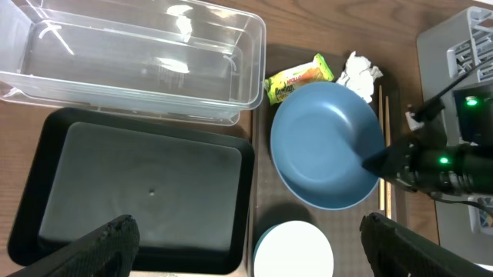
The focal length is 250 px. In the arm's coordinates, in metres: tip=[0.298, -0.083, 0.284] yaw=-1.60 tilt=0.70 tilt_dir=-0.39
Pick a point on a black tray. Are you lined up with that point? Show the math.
Black tray: at (163, 173)
Where the gripper would land if lowered straight down: (190, 197)
Offset right in the image ≈ -0.040 m
Offset up in the image ≈ 0.034 m
Image right, in the arm's axes = (cos(yaw), sin(yaw)) = (cos(-1.60), sin(-1.60)) = (-0.029, -1.000)
Image up, in the arm's axes = (-sin(yaw), cos(yaw)) = (1.000, -0.029)
Move = offset right × image right + offset up × image up = -0.040 × (-0.029, -1.000) + 0.034 × (1.000, -0.029) = (0.035, 0.039) m
Target = tip + move = (0.298, -0.083) + (0.035, 0.039) = (0.333, -0.044) m
Distance to move = √(0.035² + 0.039²) = 0.052 m
Lined up (within 0.02 m)? 0.052 ≥ 0.02, so no
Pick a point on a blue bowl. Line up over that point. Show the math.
Blue bowl: at (326, 134)
Where the gripper would land if lowered straight down: (190, 197)
Offset right in the image ≈ 0.222 m
Offset up in the image ≈ 0.106 m
Image right, in the arm's axes = (cos(yaw), sin(yaw)) = (cos(-1.60), sin(-1.60)) = (-0.029, -1.000)
Image up, in the arm's axes = (-sin(yaw), cos(yaw)) = (1.000, -0.029)
Move = offset right × image right + offset up × image up = 0.222 × (-0.029, -1.000) + 0.106 × (1.000, -0.029) = (0.100, -0.225) m
Target = tip + move = (0.298, -0.083) + (0.100, -0.225) = (0.398, -0.308) m
Distance to move = √(0.100² + (-0.225)²) = 0.246 m
Lined up to begin with (within 0.02 m)? 0.246 ≥ 0.02, so no
